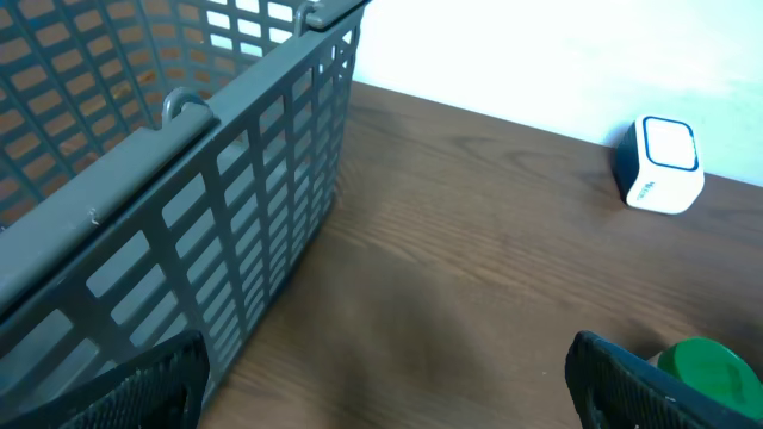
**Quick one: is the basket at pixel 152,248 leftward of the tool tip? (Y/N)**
Y

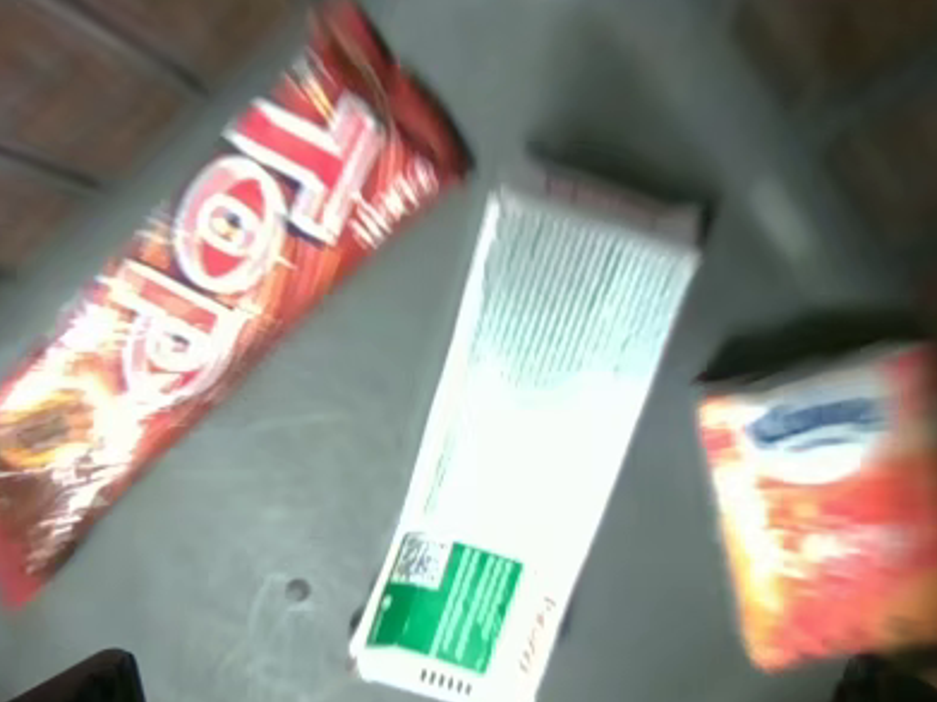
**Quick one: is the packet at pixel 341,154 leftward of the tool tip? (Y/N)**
Y

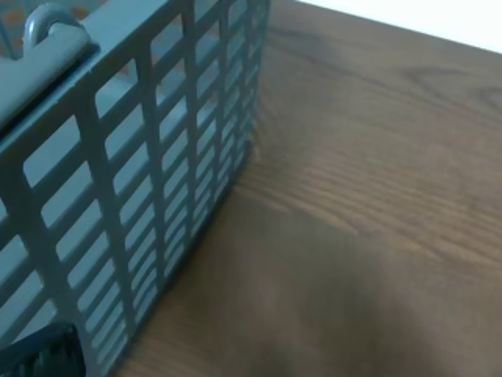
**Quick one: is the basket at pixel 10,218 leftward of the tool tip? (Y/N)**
Y

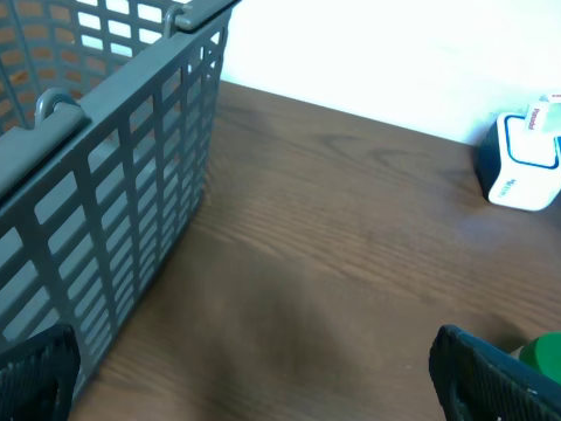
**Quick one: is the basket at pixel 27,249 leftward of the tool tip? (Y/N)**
Y

